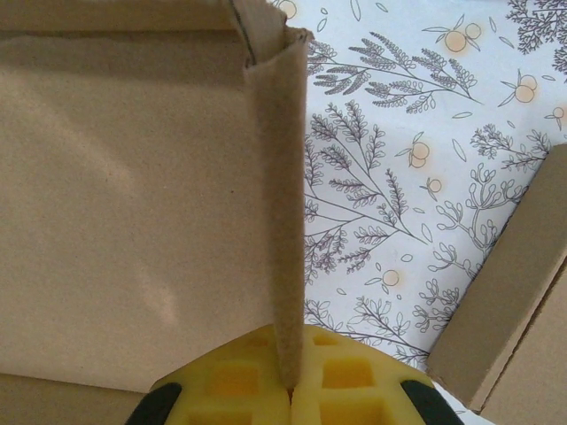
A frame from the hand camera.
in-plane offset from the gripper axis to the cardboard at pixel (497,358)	0.09 m to the right, 0.05 m down
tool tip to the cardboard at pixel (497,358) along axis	0.04 m
